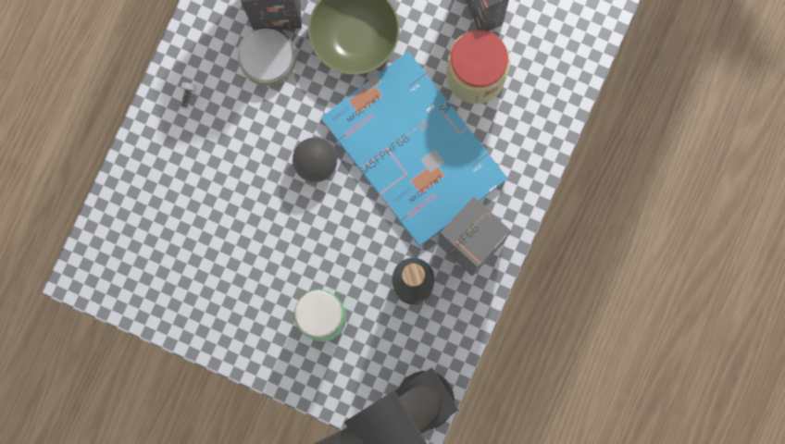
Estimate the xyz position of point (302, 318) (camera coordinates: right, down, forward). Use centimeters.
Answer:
(-12.6, 13.5, 234.5)

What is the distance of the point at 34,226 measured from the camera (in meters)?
3.223

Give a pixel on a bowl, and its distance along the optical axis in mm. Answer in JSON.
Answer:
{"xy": [354, 33], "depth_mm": 2512}

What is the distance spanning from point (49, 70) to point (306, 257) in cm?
100.0

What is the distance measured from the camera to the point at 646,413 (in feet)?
10.424

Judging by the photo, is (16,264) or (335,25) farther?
(16,264)

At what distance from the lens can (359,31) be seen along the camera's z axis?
2.513 meters

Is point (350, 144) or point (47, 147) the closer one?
point (350, 144)

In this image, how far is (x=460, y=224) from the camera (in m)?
2.291

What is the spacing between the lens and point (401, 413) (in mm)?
1833

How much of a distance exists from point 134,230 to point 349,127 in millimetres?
355

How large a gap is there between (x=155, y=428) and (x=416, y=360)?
88.4cm

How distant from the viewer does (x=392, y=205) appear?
2.472 m

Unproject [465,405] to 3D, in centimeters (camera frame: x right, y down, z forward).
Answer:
(13.8, 34.9, 318.2)

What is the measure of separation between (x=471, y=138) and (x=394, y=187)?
0.135 metres

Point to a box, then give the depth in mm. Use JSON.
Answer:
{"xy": [473, 236], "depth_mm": 2289}

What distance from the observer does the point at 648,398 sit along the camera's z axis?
3180 millimetres

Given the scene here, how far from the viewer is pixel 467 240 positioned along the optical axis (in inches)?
90.12

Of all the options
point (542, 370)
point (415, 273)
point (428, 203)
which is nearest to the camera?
point (415, 273)
